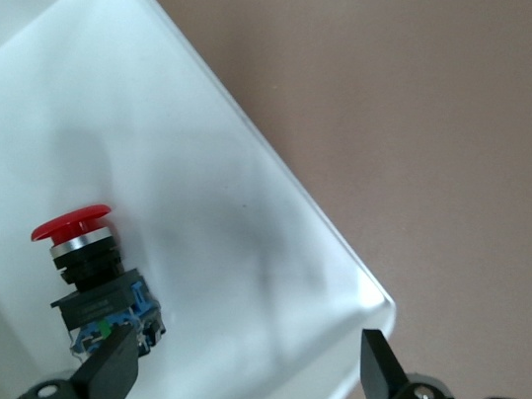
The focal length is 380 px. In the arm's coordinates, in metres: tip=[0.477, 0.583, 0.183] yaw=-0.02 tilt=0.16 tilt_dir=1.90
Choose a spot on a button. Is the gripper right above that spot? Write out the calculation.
Button: at (92, 276)
Going straight down, the gripper lands at: (261, 311)
Gap right in the picture ≈ -0.086 m
Gap up in the picture ≈ 0.021 m
Picture right, in the arm's axes = (cos(yaw), sin(yaw)) = (cos(-0.02), sin(-0.02)) = (1.000, -0.020)
Picture up, in the arm's axes = (-sin(yaw), cos(yaw)) = (0.020, 1.000)
Move = gap right × picture right + gap up × picture up = -0.086 × (1.000, -0.020) + 0.021 × (0.020, 1.000) = (-0.086, 0.023) m
Goal = tip + move = (0.477, 0.583) + (-0.086, 0.023) = (0.391, 0.606) m
Length of the move = √((-0.086)² + 0.023²) = 0.089 m
Lined up (within 0.02 m)? 0.089 ≥ 0.02, so no
